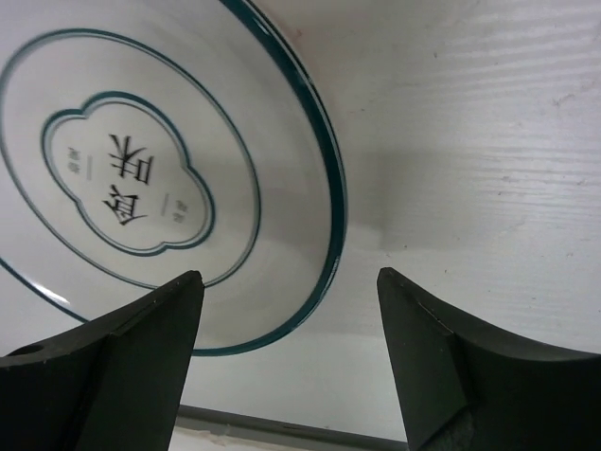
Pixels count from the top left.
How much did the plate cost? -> Can't tell from the photo
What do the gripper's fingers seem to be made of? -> Black plastic or rubber
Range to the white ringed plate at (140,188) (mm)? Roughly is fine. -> 168
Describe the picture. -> A white plate with dark teal rings and Chinese-style characters in its center lies on a pale surface, with two black gripper fingers at the bottom of the view.
